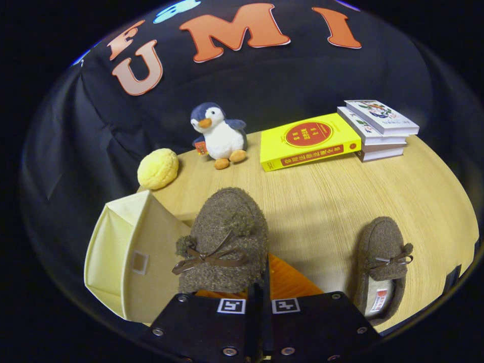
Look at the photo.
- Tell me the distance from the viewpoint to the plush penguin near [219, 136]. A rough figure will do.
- 48 cm.
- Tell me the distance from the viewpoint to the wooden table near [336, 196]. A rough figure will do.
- 31 cm.
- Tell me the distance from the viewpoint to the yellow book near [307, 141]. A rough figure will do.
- 39 cm.
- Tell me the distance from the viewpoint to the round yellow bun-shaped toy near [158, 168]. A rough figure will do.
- 51 cm.
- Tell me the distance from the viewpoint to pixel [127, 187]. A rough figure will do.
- 85 cm.
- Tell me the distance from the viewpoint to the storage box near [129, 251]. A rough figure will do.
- 16 cm.
